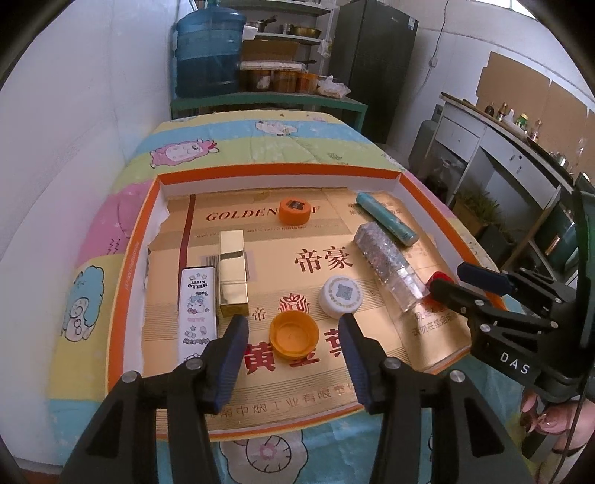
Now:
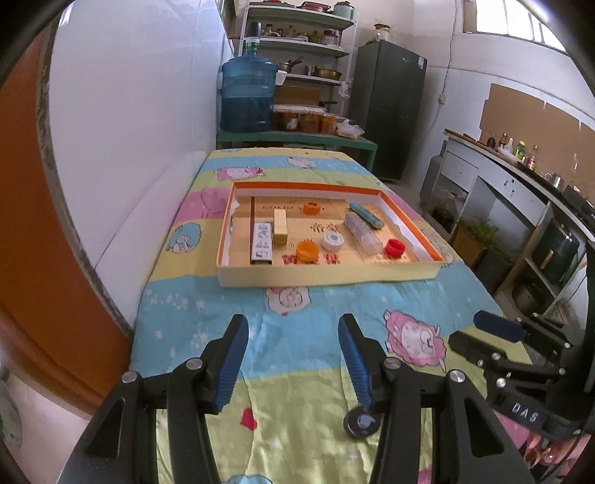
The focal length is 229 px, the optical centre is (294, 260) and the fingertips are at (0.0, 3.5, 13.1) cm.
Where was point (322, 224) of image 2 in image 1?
[317, 250]
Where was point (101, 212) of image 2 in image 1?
out of view
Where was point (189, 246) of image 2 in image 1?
[87, 324]
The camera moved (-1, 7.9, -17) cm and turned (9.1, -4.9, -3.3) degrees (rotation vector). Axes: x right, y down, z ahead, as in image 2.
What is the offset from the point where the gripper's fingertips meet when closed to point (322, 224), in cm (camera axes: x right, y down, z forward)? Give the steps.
In image 1: (317, 250)
Lens distortion: small
Corrected for the turn = (317, 250) rotated by (-9.1, 4.9, 3.3) degrees = (337, 289)
Shift in y = 289 - 224 = 65 px
Pixels from centre = 289 - 260 = 29 px
Depth = (focal length × move down - pixels from centre × move ahead) / shift = (229 × 7.9 - 29 × (-17)) / 65 = (1809.1 - (-493)) / 65 = 2302.1 / 65 = 35.4 cm
Right of the camera ≈ 4.5 cm
Down from the camera ≈ -5.6 cm
From the fingertips = (right, down, depth) - fingertips = (4.5, -5.6, 35.4) - (0.0, 3.5, 13.1) = (4.5, -9.1, 22.3) cm
Between the fingers? no
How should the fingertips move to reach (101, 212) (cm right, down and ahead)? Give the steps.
In image 1: out of view, so can't triangulate
Estimated depth ≈ 14.8 cm
Right of the camera ≈ -17.4 cm
Down from the camera ≈ -4.3 cm
From the fingertips = (right, down, depth) - fingertips = (-17.4, -4.3, 14.8) - (0.0, 3.5, 13.1) = (-17.4, -7.8, 1.7) cm
Between the fingers? no
